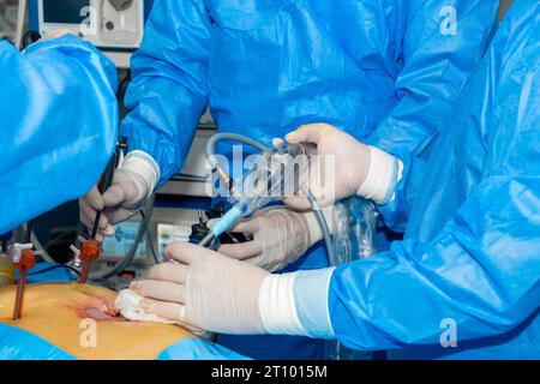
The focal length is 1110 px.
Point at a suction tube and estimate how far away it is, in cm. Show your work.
Pixel: (239, 211)
Endpoints: (207, 157), (336, 258)
Size in the image = √((336 − 207)² + (258 − 157)²) = 164 px
Physical size ≈ 22.8 cm
Depth = focal length × physical size ÷ size in the image = 1110 × 22.8 ÷ 164 = 154.3 cm
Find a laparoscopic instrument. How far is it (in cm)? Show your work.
Pixel: (91, 243)
Endpoints: (79, 282), (120, 138)
Size in the image = √((120 − 79)² + (282 − 138)²) = 150 px
Physical size ≈ 21.7 cm
Depth = focal length × physical size ÷ size in the image = 1110 × 21.7 ÷ 150 = 160.6 cm
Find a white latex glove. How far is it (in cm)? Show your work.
Pixel: (204, 291)
Endpoints: (133, 282), (257, 301)
Size in the image = √((257 − 133)² + (301 − 282)²) = 125 px
Physical size ≈ 16.4 cm
Depth = focal length × physical size ÷ size in the image = 1110 × 16.4 ÷ 125 = 145.6 cm
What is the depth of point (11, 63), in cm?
124.4
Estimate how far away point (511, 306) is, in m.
1.315
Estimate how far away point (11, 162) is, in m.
1.235
